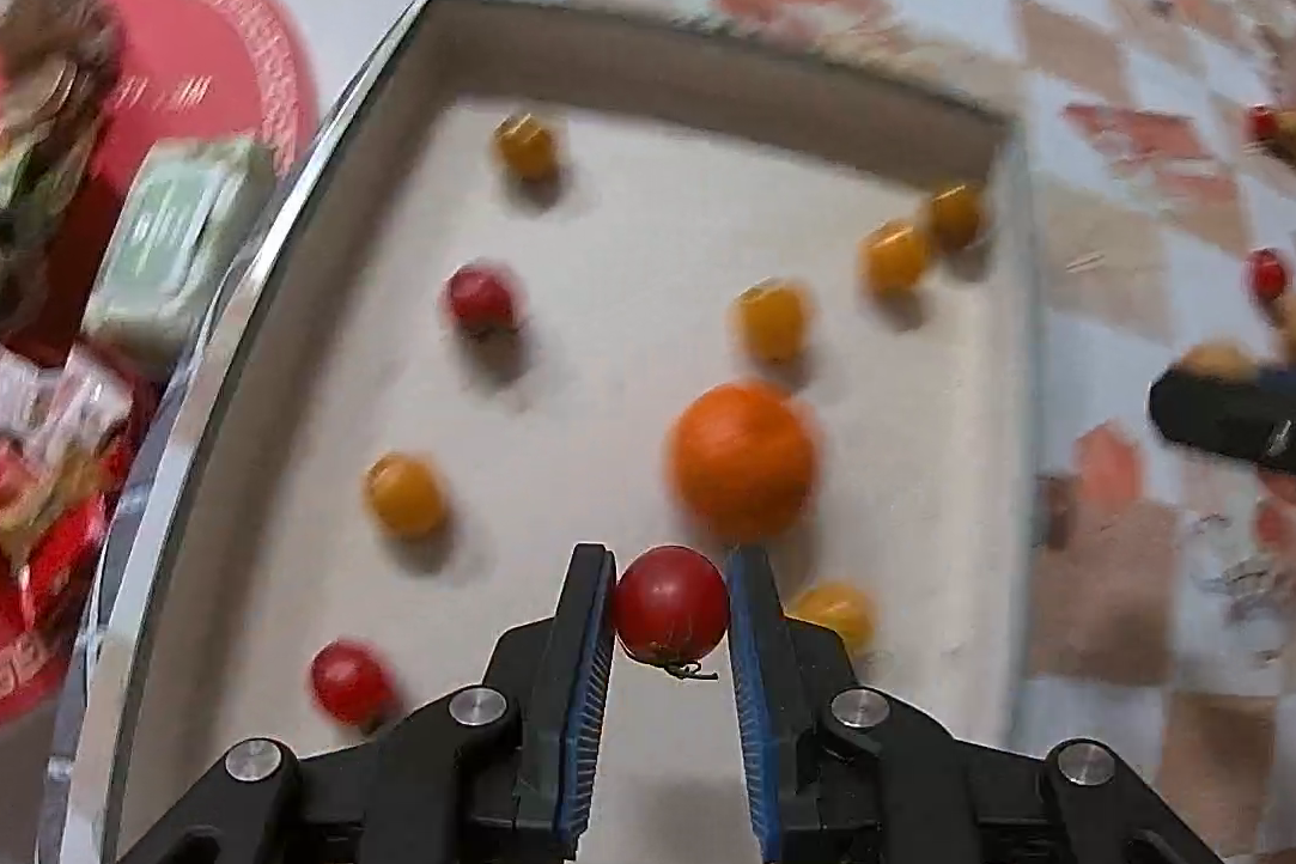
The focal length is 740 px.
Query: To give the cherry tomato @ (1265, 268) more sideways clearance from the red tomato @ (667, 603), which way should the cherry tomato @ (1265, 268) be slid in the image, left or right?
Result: right
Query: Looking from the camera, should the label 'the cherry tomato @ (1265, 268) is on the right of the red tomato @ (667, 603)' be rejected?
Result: no
